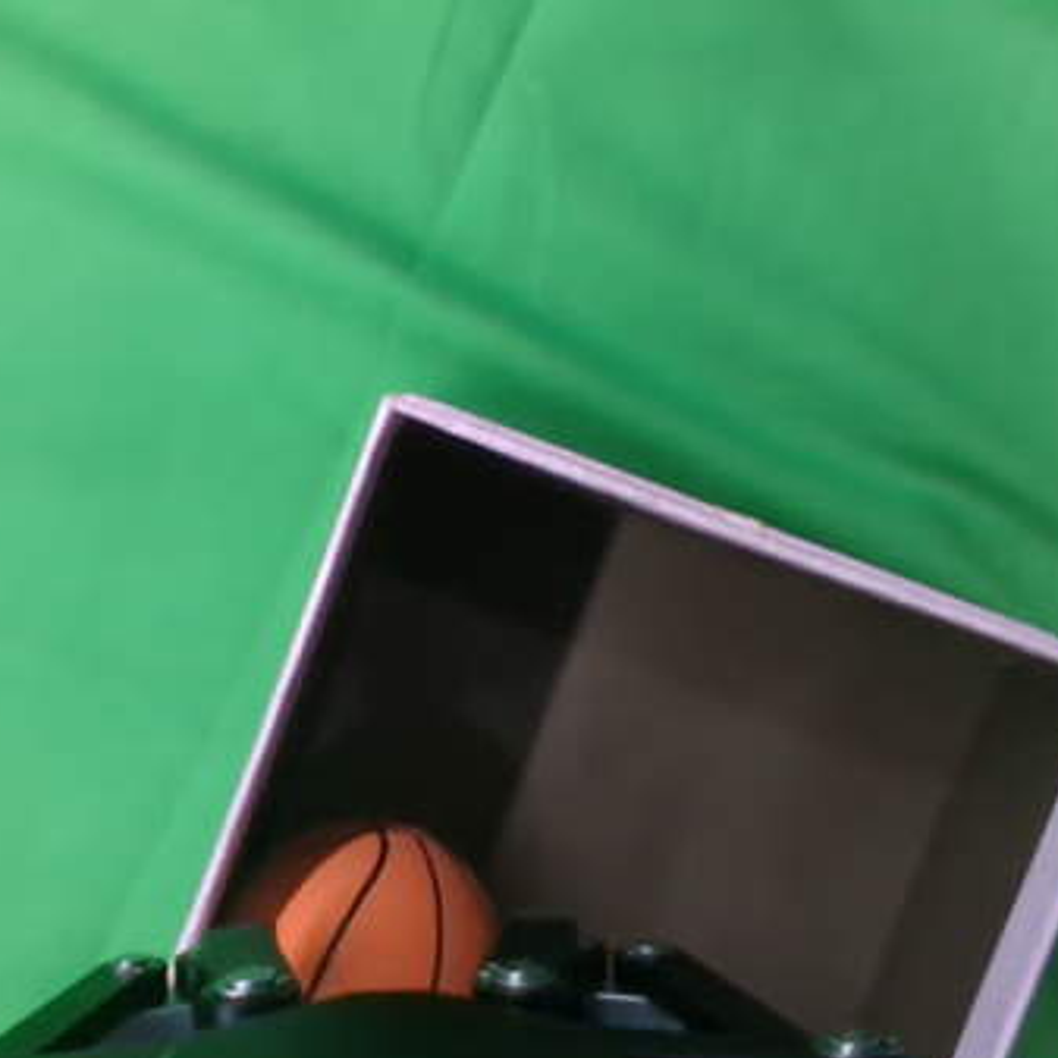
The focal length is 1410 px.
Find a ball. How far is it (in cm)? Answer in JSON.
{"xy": [378, 905], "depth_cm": 27.4}
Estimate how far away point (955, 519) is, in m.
0.33
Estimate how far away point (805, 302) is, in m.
0.33
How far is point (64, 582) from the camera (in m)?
0.33
